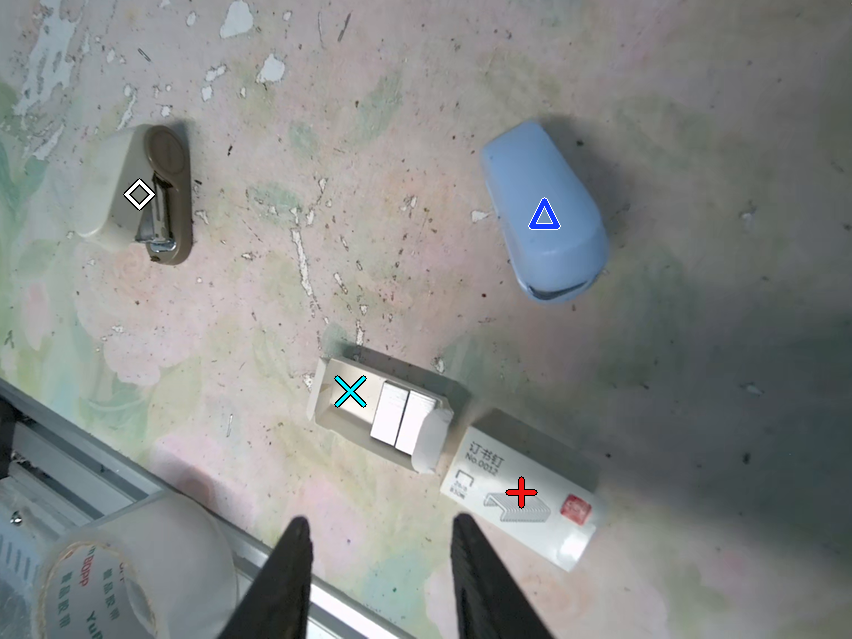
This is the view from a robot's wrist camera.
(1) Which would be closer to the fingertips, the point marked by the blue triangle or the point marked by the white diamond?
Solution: point marked by the blue triangle
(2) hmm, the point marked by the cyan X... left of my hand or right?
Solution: left
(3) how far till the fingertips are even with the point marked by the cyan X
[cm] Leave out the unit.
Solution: 8.6
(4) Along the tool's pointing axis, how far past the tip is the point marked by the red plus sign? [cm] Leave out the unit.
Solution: 4.0
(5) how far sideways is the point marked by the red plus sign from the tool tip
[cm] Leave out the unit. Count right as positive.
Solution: 5.8
